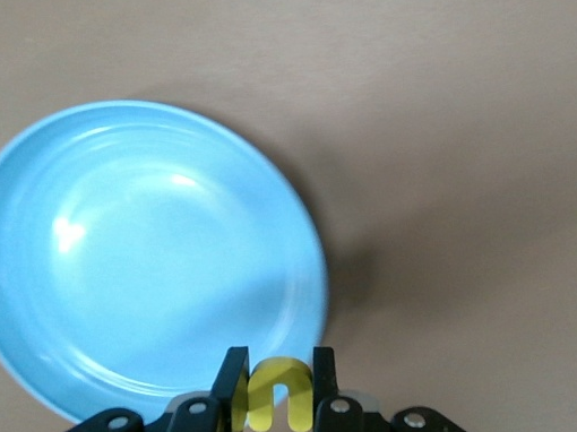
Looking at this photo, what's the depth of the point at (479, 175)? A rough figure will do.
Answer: 23 centimeters
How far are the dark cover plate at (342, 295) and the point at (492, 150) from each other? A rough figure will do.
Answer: I don't see any dark cover plate in this image.
